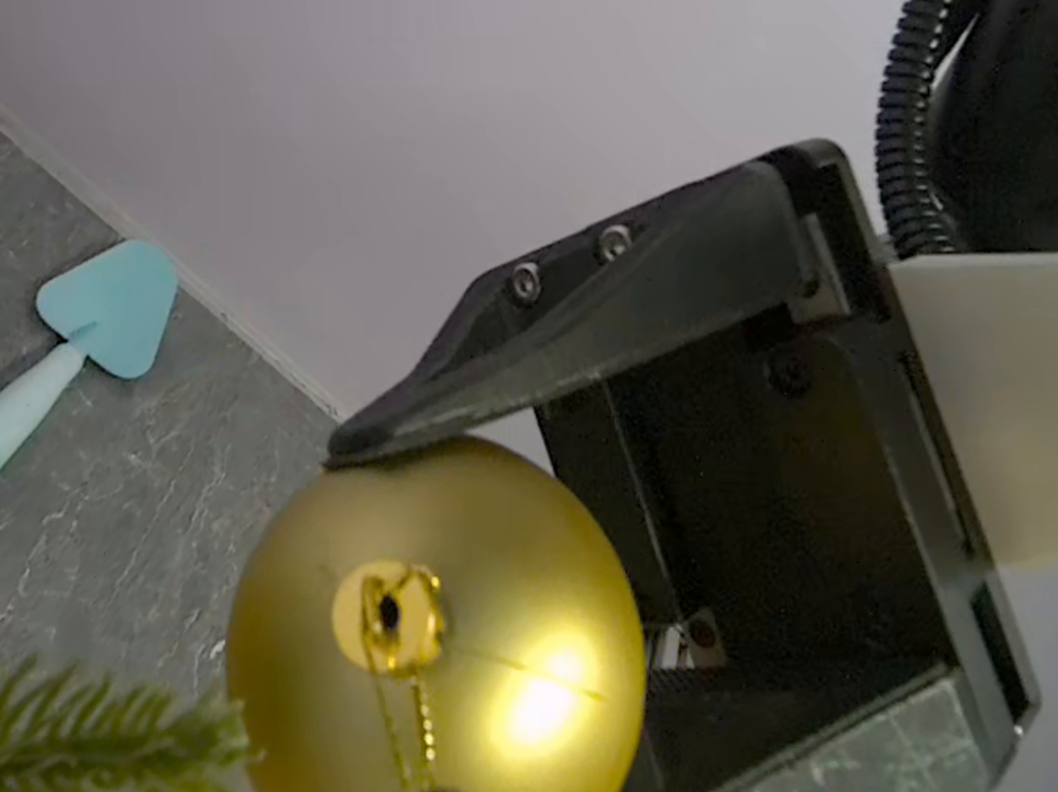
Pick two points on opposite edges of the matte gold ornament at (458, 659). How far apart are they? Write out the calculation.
Actual size ≈ 5.2 cm
Edge pixels: (231, 617), (644, 695)
Size in the image = √((644 - 231)² + (695 - 617)²) = 420 px
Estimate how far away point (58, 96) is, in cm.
70.4
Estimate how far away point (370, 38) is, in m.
0.619
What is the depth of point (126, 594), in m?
0.507
